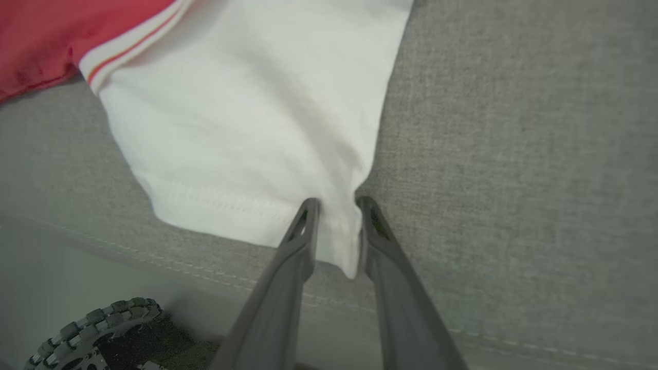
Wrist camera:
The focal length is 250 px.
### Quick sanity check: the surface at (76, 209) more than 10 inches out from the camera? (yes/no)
No.

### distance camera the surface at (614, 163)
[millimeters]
73 millimeters.

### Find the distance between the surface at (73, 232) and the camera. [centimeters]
14 centimeters.

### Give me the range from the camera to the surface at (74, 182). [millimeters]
139 millimeters.

